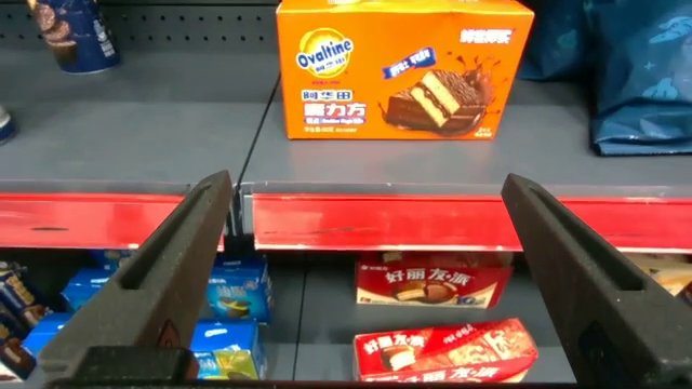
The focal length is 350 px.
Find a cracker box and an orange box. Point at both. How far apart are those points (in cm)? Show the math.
Cracker box: pixel (479, 351), depth: about 48.3 cm
Orange box: pixel (400, 66), depth: about 26.9 cm
Offset across the image: about 34.5 cm
Depth offset = 48.3 - 26.9 = 21.4 cm
Total distance = sqrt(offset across the image^2 + depth offset^2) = sqrt(34.5^2 + 21.4^2) = 40.6 cm
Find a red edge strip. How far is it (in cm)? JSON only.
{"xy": [304, 222], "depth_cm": 26.3}
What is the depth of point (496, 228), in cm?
26.3
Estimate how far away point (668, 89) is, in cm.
27.9
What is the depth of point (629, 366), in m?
0.07
